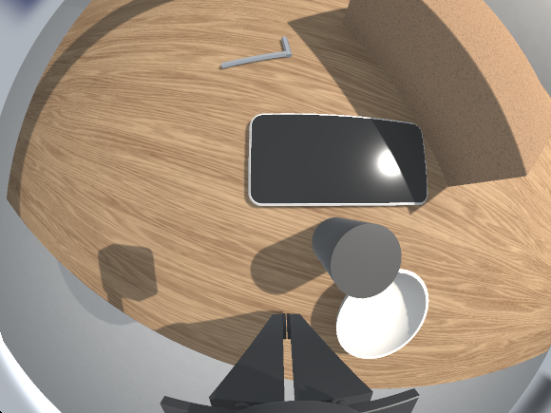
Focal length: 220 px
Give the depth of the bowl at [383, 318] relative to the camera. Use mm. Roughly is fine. 166 millimetres.
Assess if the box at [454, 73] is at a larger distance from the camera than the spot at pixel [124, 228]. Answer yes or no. No.
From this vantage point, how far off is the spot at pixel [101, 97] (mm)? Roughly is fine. 183 millimetres.
